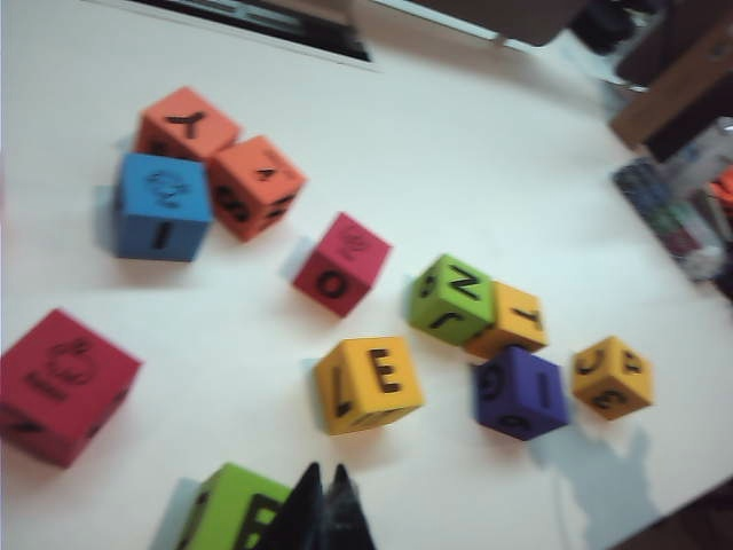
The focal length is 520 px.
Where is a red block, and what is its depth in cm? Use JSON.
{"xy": [64, 380], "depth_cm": 24.7}
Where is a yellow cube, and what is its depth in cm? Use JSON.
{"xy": [368, 378], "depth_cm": 33.4}
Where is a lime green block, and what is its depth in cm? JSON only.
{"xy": [451, 303], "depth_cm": 41.3}
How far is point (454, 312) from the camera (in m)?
0.420
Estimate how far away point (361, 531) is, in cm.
7.9
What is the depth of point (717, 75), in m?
0.816
